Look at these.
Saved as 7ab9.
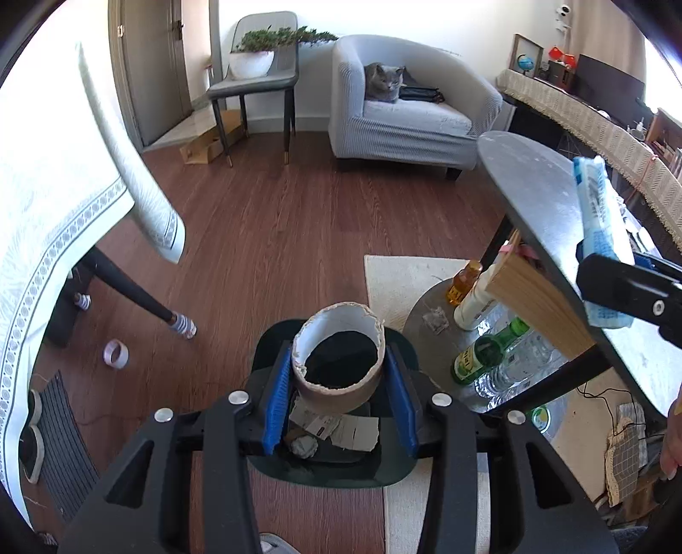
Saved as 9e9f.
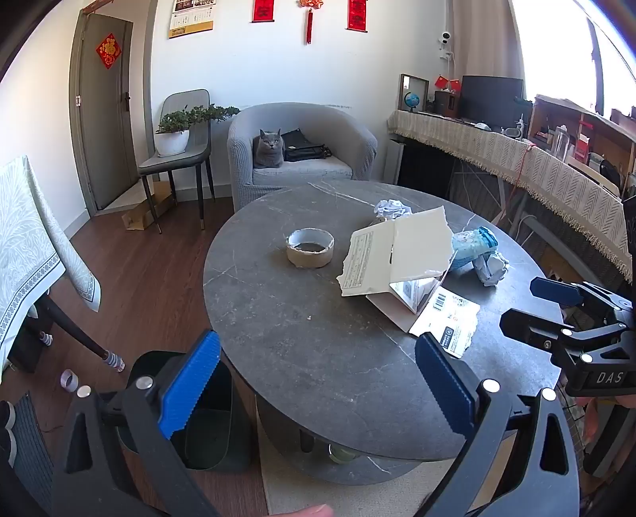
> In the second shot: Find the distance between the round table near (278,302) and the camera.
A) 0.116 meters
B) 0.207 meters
B
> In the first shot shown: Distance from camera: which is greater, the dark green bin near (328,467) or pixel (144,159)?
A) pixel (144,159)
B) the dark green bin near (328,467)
A
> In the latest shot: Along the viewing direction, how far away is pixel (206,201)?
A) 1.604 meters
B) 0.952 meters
A
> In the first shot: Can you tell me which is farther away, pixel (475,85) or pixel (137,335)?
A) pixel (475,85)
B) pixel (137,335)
A
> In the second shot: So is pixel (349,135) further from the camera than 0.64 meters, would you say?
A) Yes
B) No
A
